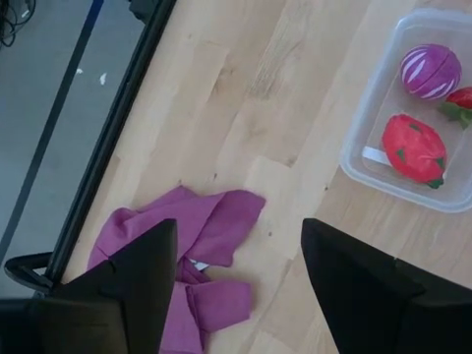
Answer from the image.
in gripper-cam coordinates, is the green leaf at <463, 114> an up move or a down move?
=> up
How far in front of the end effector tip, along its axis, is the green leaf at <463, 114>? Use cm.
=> about 20.8 centimeters
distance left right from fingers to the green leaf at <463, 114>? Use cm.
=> right by 22.8 centimeters
